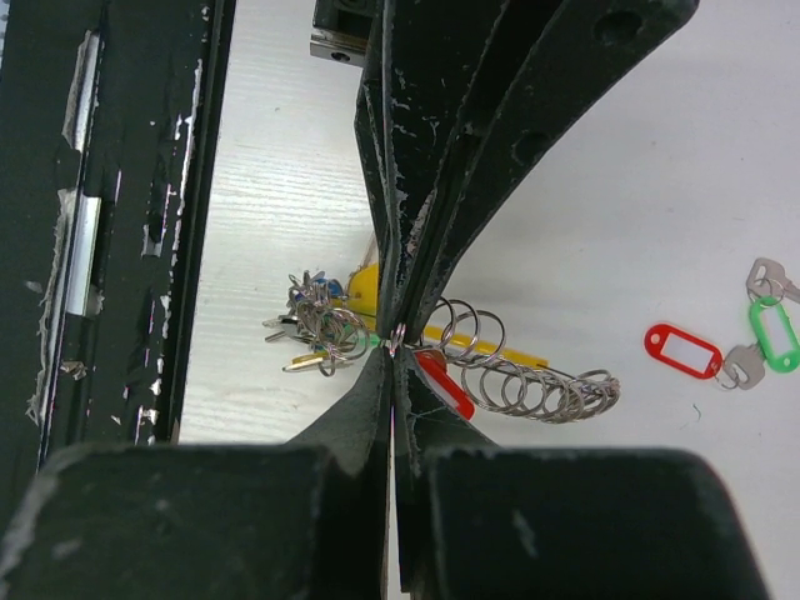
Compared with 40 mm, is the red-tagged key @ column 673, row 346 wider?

no

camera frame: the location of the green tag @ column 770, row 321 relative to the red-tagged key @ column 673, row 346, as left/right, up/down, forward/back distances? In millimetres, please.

right: 62 mm, then up: 15 mm, then forward: 3 mm

